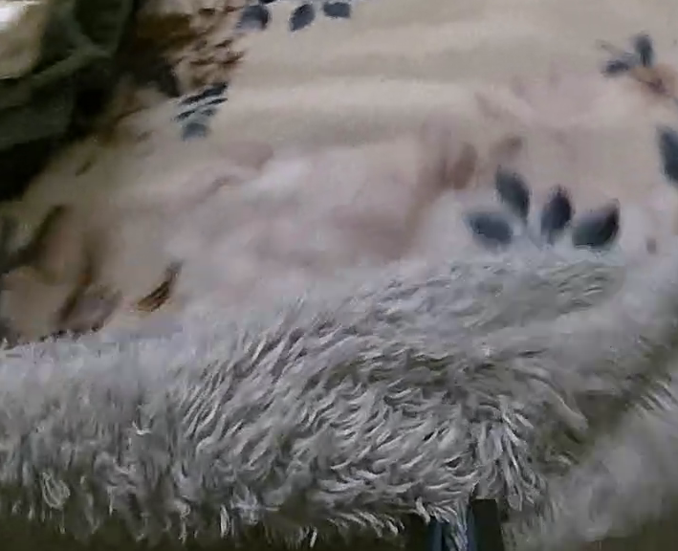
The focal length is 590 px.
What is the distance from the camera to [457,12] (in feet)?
0.683

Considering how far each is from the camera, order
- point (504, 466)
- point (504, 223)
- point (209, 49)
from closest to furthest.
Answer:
point (504, 466), point (504, 223), point (209, 49)

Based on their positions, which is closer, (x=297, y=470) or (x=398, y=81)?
(x=297, y=470)

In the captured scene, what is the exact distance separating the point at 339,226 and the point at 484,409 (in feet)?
0.302

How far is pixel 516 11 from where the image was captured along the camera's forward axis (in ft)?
0.665

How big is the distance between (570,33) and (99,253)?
19.6 cm

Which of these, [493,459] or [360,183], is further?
[360,183]

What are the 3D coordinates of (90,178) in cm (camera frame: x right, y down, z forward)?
(-10.7, -4.3, 23.1)

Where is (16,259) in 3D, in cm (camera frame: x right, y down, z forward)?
(-14.3, -1.2, 23.0)

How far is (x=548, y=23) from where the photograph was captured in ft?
0.649

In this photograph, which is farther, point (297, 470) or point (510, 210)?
point (510, 210)

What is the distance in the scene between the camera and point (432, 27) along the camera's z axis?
0.208m

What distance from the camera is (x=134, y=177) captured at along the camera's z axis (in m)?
0.224

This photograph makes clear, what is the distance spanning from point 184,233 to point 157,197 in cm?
2.3

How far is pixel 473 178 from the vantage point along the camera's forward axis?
185 millimetres

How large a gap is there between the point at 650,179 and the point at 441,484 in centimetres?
12.6

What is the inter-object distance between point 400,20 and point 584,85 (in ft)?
0.246

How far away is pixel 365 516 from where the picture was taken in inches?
4.43

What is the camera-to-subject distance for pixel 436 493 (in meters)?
0.111

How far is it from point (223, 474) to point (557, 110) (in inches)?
6.12

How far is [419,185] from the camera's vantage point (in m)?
0.188

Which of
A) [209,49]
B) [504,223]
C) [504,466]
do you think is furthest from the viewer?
[209,49]

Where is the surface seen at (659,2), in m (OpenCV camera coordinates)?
(0.121, -0.116, 0.192)
